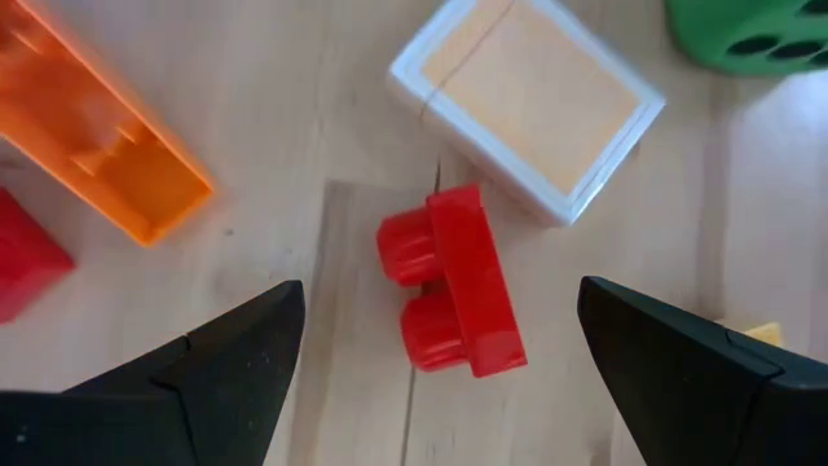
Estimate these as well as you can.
Prompt: If you compare how far the small red block near 450,298 and the green die are from the gripper's fingertips, which one is closer?
Response: small red block

Prompt: Locate the small red block near 450,298 first; is the orange block near 105,123 on its left or right side in the image?
Response: left

Prompt: Using the white-edged card pack as the anchor, say whether the green die is right or left of it in the image.
Response: right

